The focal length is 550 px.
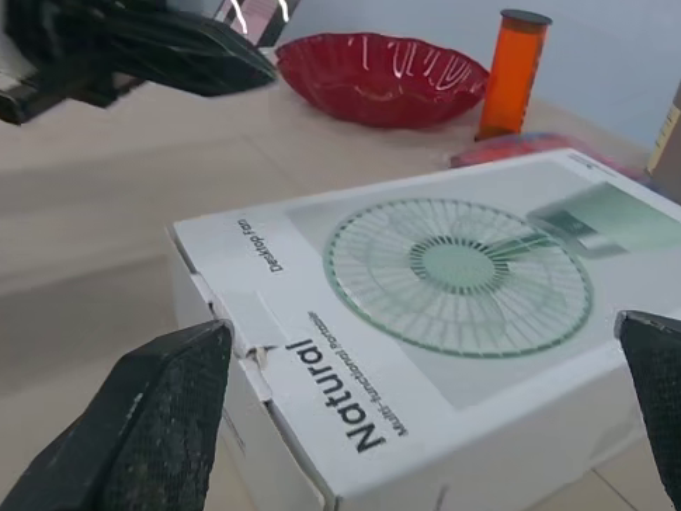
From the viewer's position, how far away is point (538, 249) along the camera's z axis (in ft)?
0.758

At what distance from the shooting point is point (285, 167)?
1.591 feet

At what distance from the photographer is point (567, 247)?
23.2cm

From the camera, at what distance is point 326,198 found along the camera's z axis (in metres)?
0.253

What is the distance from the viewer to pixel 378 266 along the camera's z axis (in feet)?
0.704

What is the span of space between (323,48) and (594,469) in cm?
53.4

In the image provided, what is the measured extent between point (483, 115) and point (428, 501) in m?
0.434

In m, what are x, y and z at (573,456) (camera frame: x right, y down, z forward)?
(0.093, 0.080, 0.211)

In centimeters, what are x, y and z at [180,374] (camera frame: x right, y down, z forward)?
(-2.2, 1.6, 7.8)

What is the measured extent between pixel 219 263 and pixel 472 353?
0.321 ft

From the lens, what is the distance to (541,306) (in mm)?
200

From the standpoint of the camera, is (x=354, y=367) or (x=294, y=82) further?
(x=294, y=82)

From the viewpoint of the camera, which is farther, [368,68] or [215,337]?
[368,68]

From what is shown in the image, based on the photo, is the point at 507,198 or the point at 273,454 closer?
the point at 273,454

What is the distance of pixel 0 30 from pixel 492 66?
1.312 feet

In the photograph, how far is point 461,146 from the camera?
549 mm

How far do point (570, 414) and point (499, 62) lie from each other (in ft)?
1.321

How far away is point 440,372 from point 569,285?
7.5 cm

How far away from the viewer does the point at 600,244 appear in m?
0.235

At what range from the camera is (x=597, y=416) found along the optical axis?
0.644 ft

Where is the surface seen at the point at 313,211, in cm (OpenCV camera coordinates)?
(-1.1, -1.9, 24.3)

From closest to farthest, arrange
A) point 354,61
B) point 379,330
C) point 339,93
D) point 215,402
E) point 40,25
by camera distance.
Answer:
1. point 215,402
2. point 379,330
3. point 40,25
4. point 339,93
5. point 354,61

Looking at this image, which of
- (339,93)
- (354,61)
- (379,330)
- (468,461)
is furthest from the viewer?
(354,61)
